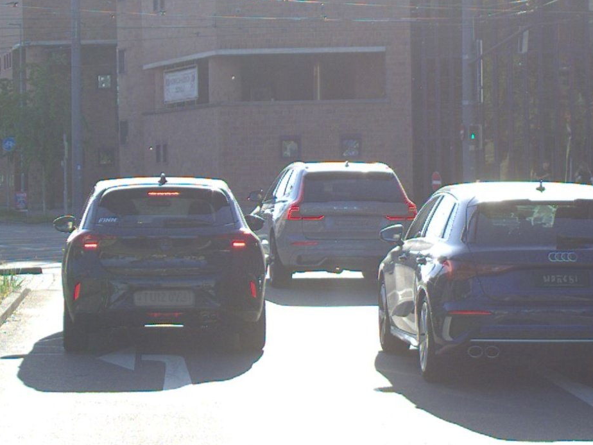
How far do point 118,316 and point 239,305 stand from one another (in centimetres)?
99

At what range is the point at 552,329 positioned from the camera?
1481 centimetres

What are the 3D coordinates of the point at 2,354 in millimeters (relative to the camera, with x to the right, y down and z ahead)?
(-2407, 1074, 17968)

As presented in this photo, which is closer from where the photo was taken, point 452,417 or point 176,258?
point 452,417

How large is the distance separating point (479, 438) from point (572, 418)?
1292mm

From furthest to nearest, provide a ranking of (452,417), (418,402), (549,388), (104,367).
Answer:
(104,367), (549,388), (418,402), (452,417)

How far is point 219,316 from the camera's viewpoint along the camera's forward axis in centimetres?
1812

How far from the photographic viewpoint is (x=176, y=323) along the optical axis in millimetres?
18420

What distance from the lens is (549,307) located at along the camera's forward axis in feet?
48.9

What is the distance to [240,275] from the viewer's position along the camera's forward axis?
59.2 ft

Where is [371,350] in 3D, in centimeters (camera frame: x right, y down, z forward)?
(64, 109, 1885)

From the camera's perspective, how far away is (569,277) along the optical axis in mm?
15021

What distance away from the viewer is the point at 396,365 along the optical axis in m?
17.2

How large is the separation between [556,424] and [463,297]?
6.47ft

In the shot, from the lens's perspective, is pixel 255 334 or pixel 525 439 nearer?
pixel 525 439

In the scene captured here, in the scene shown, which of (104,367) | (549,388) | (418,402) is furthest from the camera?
(104,367)

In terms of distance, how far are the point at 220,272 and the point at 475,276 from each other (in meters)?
3.55

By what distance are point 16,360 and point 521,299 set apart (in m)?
4.50

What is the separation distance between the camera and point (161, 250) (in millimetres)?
17953

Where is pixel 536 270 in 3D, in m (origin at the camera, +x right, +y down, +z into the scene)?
(1.62, 0.32, 14.92)

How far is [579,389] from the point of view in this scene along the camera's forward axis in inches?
605

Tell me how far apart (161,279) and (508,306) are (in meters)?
4.00

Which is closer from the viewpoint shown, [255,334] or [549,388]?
[549,388]
